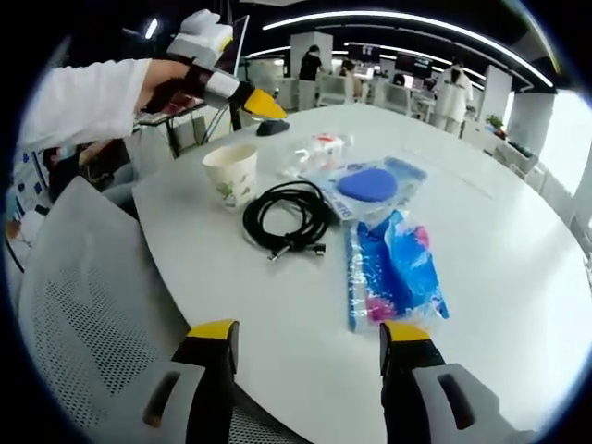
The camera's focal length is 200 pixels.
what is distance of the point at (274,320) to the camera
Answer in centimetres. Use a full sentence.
In this image, the depth of the point at (274,320) is roughly 17 centimetres.
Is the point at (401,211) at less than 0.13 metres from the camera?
nope
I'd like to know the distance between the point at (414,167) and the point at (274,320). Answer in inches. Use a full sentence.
Measured point to point, the point at (414,167) and the point at (274,320) are 13 inches apart.
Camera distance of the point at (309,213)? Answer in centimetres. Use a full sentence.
Seen from the camera, the point at (309,213) lies at a depth of 26 centimetres.
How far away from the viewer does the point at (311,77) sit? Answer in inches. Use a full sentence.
The camera is separated from the point at (311,77) by 101 inches.
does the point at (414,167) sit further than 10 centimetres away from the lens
yep
